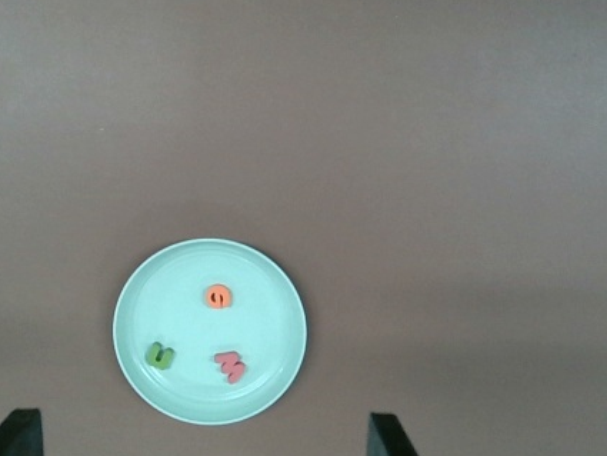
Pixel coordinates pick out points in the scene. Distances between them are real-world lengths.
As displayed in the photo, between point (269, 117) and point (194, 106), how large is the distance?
0.249 feet

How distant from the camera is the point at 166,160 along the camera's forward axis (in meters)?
0.556

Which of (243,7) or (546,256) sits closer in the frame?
(243,7)

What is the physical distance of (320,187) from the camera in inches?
22.46

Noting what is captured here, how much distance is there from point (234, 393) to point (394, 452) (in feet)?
1.595

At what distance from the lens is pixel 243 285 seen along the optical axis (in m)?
0.572

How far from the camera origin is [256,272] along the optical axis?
1.865ft

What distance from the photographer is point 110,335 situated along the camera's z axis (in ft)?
1.900

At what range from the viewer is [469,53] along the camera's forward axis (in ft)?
1.841

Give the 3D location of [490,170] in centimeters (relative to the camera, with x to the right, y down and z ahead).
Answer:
(18.7, -5.8, 57.9)

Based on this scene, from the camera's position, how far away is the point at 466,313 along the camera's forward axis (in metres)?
0.598

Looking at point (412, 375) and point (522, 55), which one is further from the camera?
point (412, 375)

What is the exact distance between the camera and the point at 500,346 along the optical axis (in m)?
0.606

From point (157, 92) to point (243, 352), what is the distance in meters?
0.284

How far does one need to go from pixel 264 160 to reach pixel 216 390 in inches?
9.86

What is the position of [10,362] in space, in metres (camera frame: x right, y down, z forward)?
(-0.321, 0.148, 0.575)

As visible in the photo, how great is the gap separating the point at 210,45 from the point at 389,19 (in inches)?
7.00

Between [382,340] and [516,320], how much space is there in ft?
0.463

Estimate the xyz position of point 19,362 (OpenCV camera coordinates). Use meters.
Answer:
(-0.311, 0.148, 0.576)

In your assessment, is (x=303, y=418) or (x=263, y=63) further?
(x=303, y=418)

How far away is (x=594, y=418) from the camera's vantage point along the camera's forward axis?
24.50 inches
